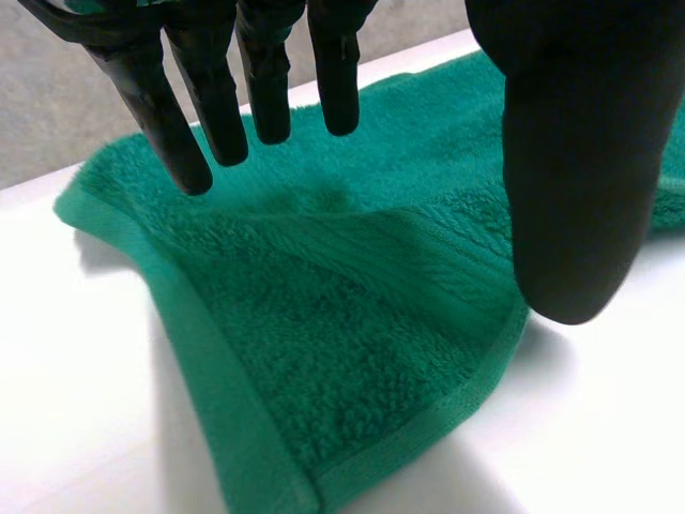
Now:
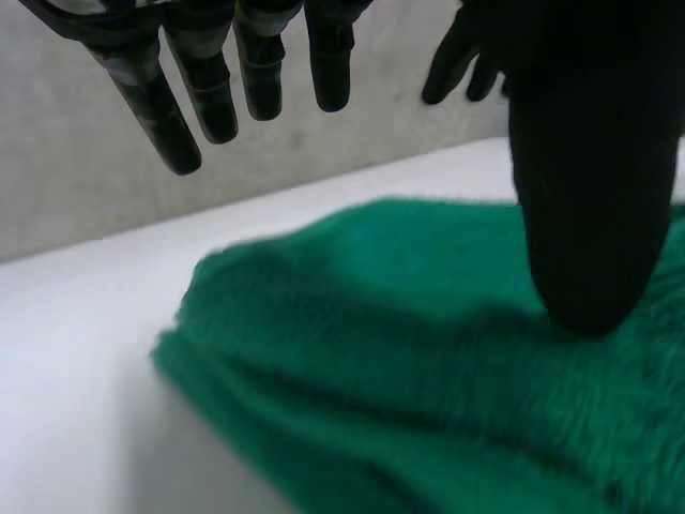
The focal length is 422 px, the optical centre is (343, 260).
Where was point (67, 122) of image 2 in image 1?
out of view
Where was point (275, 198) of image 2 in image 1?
[380, 63]
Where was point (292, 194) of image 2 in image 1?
[396, 58]
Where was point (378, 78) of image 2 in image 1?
out of view
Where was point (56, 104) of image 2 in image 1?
out of view
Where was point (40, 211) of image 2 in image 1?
[184, 83]
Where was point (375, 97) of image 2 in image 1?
out of view
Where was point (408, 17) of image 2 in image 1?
out of view
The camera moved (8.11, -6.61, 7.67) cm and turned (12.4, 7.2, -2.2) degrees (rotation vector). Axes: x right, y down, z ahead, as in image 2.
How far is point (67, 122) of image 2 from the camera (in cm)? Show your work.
In image 1: out of view, so can't triangulate
Estimated depth ~ 49.1 cm
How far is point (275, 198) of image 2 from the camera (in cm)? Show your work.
In image 1: (380, 63)
Lens distortion: small
Without the rotation = (380, 63) rotated by (-12.4, -7.2, 2.2) degrees = (331, 167)
Disparity in x = 331 - 275 = 56 px
Pixels from centre = 331 - 343 = -12 px
Depth = (focal length * move right - pixels from centre * move ahead) / disparity = (422 * 8.11 - (-12) * 7.67) / 56 = (3422.42 - (-92.04)) / 56 = 3514.46 / 56 = 62.8 cm
